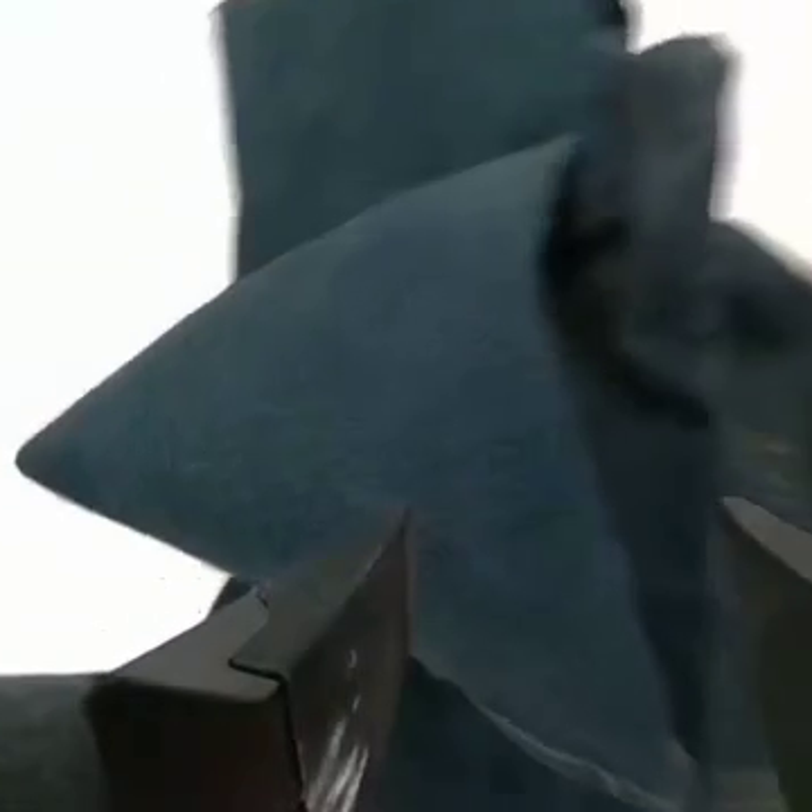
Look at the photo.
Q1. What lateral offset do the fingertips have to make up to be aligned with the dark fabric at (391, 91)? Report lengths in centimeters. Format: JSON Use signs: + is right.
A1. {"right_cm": -5.8}

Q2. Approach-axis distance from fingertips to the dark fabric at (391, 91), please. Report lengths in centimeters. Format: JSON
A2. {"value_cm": 25.6}

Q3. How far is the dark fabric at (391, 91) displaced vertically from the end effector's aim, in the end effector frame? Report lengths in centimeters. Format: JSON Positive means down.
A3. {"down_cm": -7.5}

